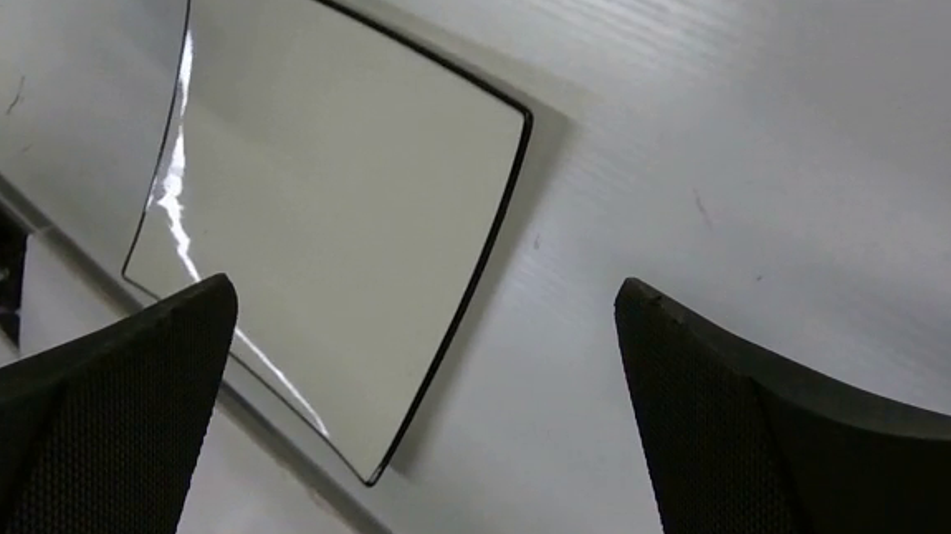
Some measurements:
Looking down the gripper's axis, the fingertips are behind the square white plate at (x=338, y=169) by 0.153 metres.
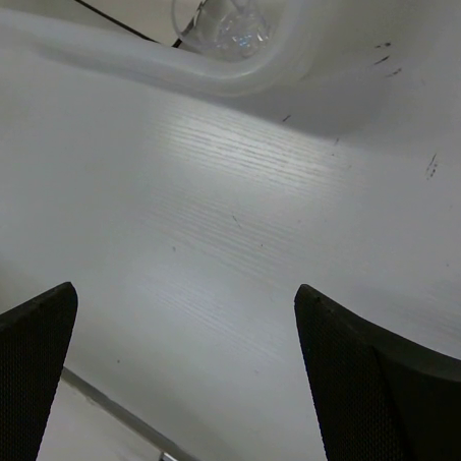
Looking down the gripper's axis, the fingertips are behind the plastic bin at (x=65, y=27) by 0.215 metres.
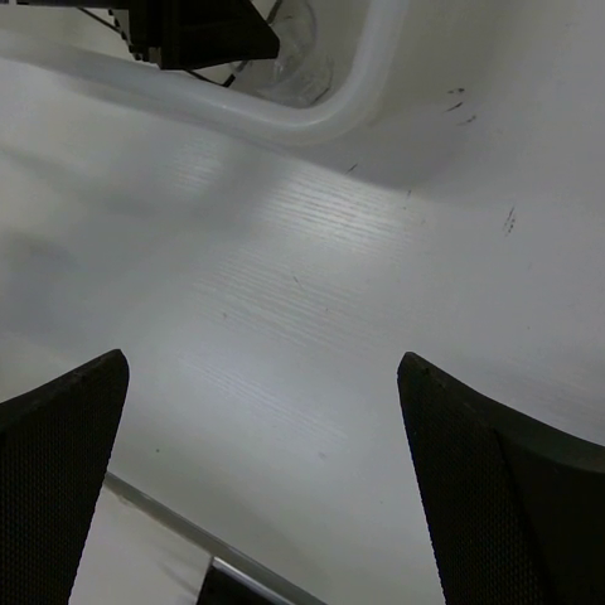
Looking down the gripper's axis, the fingertips are behind the plastic bin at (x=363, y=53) by 0.162 metres.
